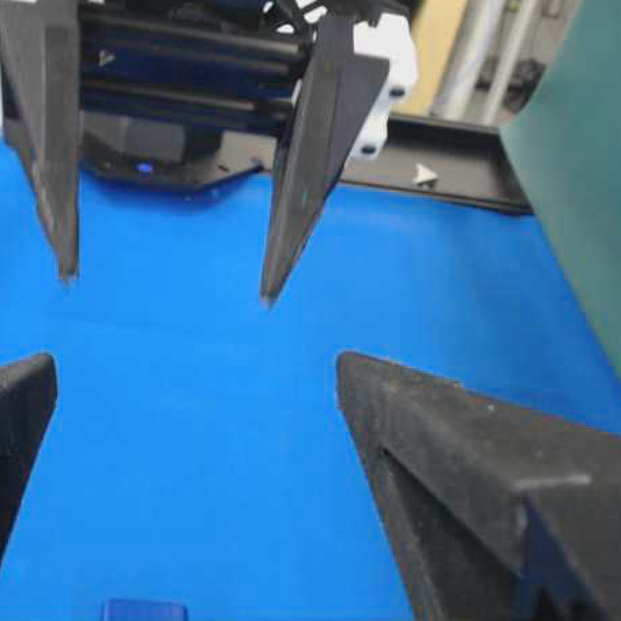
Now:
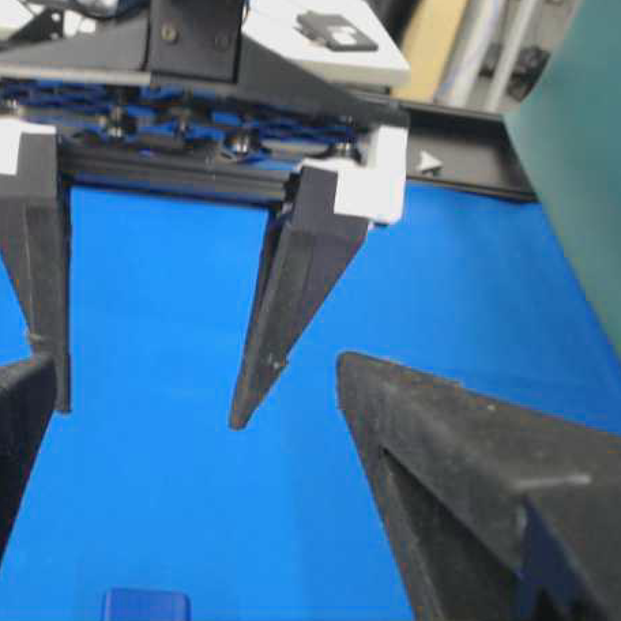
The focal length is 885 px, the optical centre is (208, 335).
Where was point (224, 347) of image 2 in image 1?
[221, 358]
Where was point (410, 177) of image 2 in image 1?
[407, 190]
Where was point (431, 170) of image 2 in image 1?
[427, 183]
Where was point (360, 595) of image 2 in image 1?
[357, 605]
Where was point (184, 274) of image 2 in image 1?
[182, 285]
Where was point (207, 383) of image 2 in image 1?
[205, 393]
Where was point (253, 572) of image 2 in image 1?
[251, 582]
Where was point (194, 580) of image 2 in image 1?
[191, 590]
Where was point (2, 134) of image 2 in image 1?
moved
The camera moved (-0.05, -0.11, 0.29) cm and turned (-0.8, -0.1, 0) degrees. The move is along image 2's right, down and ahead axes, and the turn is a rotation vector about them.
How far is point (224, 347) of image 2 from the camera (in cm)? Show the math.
In image 1: (221, 358)
Lens distortion: small
Without the rotation = (221, 358) rotated by (0.8, 0.1, 0) degrees = (223, 346)
Parallax in x = 223 - 224 = -1 px, too small to triangulate
Depth ≈ 59.0 cm
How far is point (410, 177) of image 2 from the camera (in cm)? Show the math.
In image 1: (407, 190)
Lens distortion: small
Without the rotation = (407, 190) rotated by (0.8, 0.1, 0) degrees = (409, 177)
Parallax in x = 409 - 410 = -1 px, too small to triangulate
Depth ≈ 80.7 cm
